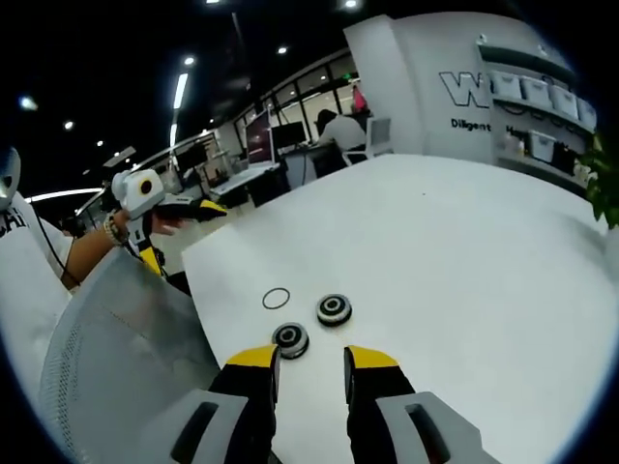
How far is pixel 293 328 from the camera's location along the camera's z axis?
0.726 ft

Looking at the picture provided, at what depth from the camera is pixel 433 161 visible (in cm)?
78.8

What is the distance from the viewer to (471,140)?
762mm

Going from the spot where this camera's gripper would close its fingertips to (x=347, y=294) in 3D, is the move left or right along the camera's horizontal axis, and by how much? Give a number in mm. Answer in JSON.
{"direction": "right", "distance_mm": 45}

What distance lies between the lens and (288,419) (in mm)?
144

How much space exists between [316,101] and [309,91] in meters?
0.28

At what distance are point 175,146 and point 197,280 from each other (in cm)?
567.0

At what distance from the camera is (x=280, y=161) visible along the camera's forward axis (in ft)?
2.50

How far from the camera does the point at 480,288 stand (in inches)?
8.11

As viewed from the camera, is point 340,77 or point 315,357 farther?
point 340,77

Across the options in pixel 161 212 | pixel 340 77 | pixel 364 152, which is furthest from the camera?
pixel 340 77

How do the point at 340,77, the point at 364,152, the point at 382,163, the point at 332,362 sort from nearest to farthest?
the point at 332,362, the point at 382,163, the point at 364,152, the point at 340,77

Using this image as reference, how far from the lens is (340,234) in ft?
1.35

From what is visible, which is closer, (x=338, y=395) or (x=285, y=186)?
(x=338, y=395)

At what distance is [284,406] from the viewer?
157 mm

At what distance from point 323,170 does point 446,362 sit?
7.208ft

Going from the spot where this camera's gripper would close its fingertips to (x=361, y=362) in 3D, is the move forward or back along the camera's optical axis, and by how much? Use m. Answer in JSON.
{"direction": "back", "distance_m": 0.042}

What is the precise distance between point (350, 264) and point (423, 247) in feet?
0.43

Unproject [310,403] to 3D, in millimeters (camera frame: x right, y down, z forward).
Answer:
(-1, 154, 156)

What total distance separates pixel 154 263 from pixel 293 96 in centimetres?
467.1

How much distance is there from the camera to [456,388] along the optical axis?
0.12 m

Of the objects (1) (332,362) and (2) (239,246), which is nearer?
(1) (332,362)

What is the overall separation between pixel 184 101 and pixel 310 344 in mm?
4501

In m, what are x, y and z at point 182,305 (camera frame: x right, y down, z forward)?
(-0.248, 0.115, 0.322)

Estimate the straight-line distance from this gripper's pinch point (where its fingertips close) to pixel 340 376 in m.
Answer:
0.09

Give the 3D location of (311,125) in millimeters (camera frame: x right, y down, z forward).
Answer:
(-5, -2532, 3770)

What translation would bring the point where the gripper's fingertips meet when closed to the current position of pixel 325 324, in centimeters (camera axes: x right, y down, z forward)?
(1.2, 3.3, 10.9)
